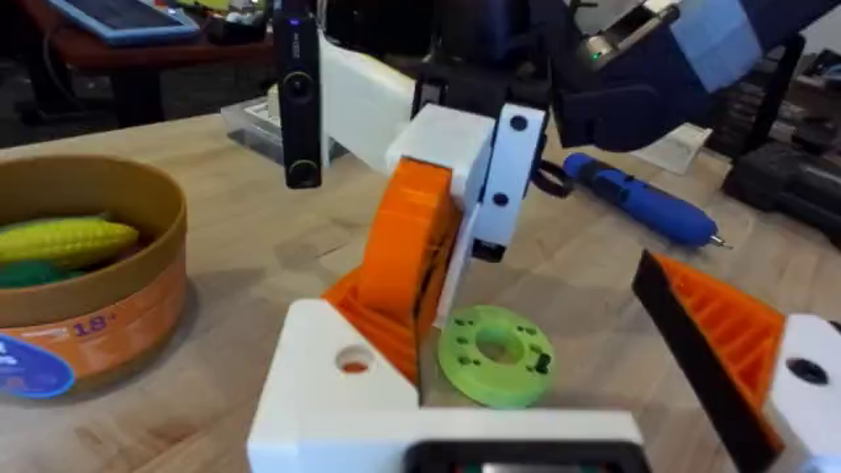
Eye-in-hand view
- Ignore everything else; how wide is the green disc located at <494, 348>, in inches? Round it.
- It measures about 3 in.
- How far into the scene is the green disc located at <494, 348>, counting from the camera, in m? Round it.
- That's 0.37 m.
